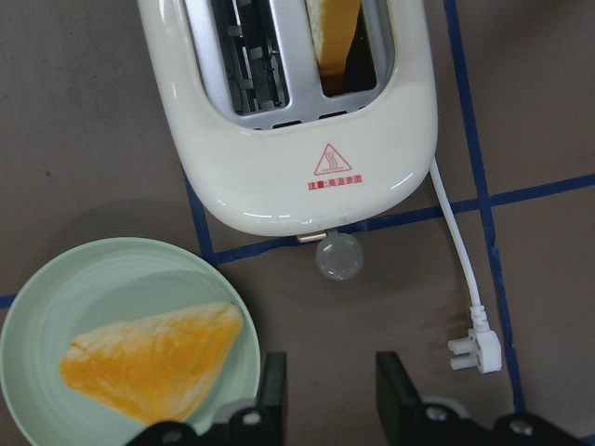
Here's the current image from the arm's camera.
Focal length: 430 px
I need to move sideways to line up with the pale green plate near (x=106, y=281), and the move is 168 mm to the left.
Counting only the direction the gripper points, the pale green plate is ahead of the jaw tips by 186 mm.
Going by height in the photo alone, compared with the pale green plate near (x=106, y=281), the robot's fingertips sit lower.
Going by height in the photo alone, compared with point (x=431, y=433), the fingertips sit higher.
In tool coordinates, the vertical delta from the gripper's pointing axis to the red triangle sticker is 83 mm up.
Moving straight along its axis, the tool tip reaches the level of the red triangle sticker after 47 mm.
